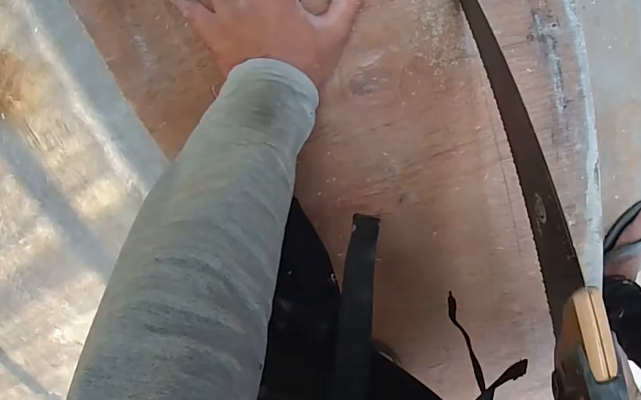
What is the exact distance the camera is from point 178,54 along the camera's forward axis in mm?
369

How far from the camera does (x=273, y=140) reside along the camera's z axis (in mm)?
294

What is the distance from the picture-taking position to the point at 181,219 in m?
0.234

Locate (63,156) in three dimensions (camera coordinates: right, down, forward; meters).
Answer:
(-0.283, -0.060, 0.437)

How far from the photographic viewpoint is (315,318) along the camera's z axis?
1.062 ft

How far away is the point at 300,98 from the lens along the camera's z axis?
1.090 ft

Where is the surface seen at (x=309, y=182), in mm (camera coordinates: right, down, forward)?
(-11, -17, 442)

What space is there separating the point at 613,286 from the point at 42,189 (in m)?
0.795

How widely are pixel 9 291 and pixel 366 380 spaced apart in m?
0.566

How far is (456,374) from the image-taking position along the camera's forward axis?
2.019 ft

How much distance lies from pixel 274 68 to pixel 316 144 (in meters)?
0.106

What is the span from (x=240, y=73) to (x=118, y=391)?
0.244 meters

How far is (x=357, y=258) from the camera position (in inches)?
14.77

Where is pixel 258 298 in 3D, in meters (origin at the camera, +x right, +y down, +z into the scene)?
(-0.033, 0.051, 0.233)

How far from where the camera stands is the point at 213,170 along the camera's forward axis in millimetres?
270

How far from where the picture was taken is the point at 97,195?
1.536 ft
